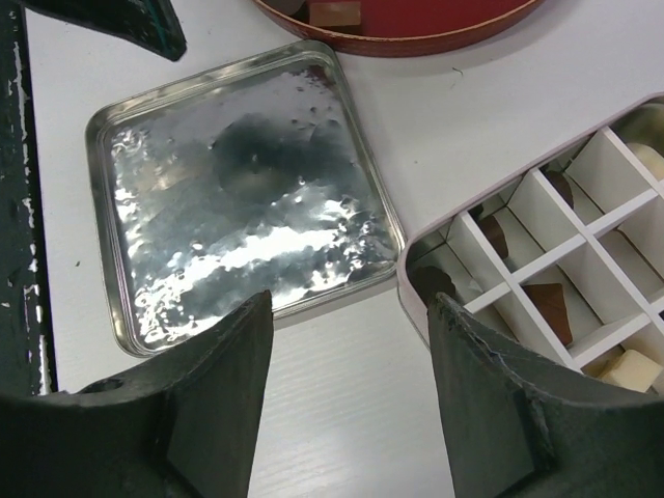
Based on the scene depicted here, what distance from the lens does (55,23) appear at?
0.37 m

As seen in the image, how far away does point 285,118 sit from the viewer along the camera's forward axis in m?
0.32

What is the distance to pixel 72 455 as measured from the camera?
0.167 feet

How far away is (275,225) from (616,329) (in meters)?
0.20

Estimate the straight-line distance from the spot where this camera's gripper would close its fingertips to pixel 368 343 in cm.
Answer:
12.1

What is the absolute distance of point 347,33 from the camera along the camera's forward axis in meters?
0.32

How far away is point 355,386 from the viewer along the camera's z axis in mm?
256

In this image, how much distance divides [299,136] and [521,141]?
0.488 feet

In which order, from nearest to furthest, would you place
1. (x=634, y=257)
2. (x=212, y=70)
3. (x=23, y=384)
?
(x=634, y=257)
(x=23, y=384)
(x=212, y=70)

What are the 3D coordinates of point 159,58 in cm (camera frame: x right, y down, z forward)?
(-13.2, -14.6, 34.9)

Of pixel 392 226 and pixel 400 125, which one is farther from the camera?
pixel 400 125

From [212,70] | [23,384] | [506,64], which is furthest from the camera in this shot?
[212,70]

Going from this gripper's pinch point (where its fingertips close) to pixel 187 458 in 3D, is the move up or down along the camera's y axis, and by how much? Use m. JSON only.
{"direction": "down", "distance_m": 0.017}

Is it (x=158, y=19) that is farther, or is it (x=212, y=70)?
(x=212, y=70)

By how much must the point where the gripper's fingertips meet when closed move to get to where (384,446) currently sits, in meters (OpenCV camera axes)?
(0.023, 0.092, 0.095)

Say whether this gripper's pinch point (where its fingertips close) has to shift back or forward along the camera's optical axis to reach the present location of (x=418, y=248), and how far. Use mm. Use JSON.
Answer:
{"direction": "forward", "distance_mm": 89}

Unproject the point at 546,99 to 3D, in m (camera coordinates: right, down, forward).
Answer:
(0.146, -0.102, 0.297)

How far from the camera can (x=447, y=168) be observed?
290 mm

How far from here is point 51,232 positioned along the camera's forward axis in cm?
31.3

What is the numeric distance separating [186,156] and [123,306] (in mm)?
109

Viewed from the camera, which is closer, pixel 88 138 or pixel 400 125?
pixel 400 125

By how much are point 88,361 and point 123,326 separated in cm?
2.9

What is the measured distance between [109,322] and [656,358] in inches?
11.98

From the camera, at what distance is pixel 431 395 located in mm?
249

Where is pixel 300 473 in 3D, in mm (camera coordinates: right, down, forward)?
(-17, 123, 246)

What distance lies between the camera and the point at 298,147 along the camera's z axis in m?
0.31

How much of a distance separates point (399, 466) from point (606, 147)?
20.3cm
